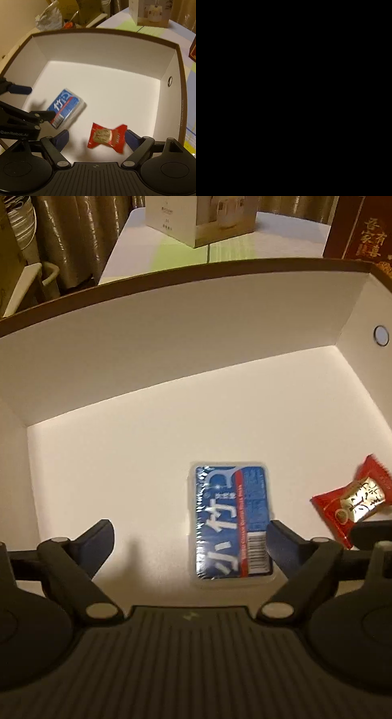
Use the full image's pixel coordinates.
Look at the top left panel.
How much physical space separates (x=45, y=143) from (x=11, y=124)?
49mm

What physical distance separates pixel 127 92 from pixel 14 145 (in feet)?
0.736

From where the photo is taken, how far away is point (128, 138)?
0.117 metres

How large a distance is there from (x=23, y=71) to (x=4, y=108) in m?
0.188

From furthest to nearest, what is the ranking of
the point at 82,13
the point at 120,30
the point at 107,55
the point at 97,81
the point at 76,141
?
1. the point at 82,13
2. the point at 97,81
3. the point at 107,55
4. the point at 76,141
5. the point at 120,30

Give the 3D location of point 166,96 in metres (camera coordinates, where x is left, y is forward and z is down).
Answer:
(-0.124, 0.179, -0.004)

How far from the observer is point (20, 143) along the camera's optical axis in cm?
6.9

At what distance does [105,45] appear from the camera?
0.207 metres

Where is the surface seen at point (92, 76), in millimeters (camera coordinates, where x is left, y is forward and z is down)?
(13, 272, -53)

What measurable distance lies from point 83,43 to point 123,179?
0.240 m

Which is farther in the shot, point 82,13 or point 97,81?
point 82,13

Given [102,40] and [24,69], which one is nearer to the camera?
[102,40]

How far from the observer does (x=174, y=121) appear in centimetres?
11.7

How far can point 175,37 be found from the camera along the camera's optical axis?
30.2 cm

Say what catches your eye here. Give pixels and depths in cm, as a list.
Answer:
- red candy (107,138): 18.3 cm

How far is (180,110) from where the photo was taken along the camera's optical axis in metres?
0.109

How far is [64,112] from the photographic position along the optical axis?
20.9 cm

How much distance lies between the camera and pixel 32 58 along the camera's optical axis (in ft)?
0.870
